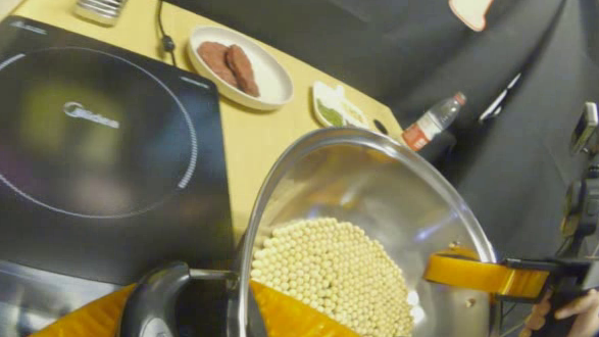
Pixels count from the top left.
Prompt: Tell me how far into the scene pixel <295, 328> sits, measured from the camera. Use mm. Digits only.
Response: 105

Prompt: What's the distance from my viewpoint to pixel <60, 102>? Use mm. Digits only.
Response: 227

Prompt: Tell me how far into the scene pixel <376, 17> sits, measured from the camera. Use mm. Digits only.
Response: 772

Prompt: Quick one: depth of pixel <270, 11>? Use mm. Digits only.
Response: 679

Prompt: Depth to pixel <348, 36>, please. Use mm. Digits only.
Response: 800

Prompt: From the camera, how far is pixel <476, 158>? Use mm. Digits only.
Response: 1085

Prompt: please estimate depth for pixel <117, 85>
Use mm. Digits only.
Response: 287

